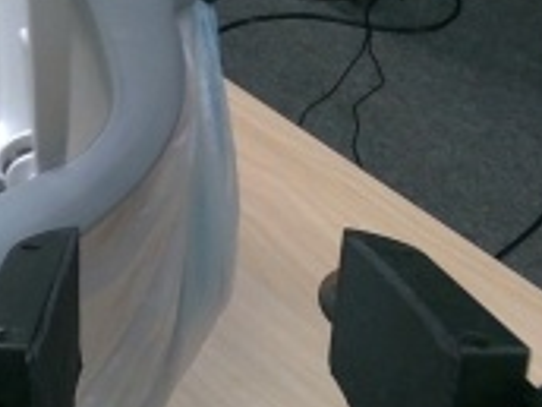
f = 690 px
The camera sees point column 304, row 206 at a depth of 457 millimetres.
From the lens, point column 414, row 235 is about 457 millimetres away.
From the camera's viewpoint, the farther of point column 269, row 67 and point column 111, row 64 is point column 269, row 67.
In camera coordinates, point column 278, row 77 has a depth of 1605 millimetres.
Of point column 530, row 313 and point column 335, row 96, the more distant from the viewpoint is point column 335, row 96.
